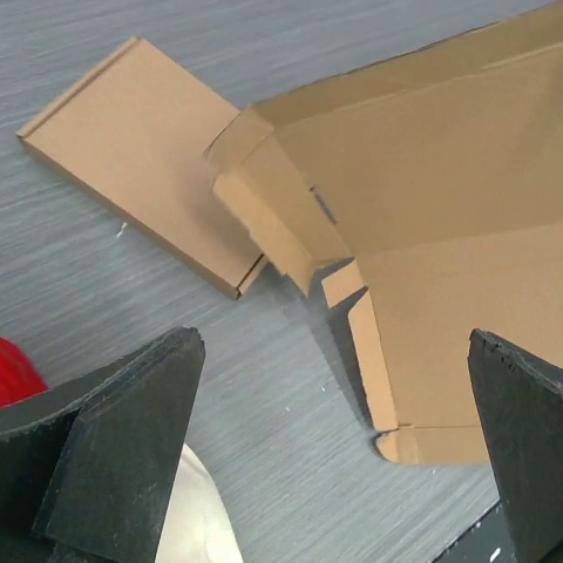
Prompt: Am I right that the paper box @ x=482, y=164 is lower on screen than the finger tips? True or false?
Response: False.

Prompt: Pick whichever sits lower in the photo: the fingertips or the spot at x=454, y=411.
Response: The spot at x=454, y=411.

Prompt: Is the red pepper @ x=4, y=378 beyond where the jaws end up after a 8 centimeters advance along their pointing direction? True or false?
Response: False.

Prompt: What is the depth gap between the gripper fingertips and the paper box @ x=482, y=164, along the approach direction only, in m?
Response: 0.151 meters.

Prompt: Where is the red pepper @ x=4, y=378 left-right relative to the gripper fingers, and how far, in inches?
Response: 8.1 inches left.

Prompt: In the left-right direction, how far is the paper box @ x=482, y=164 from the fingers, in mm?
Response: 88 millimeters right.

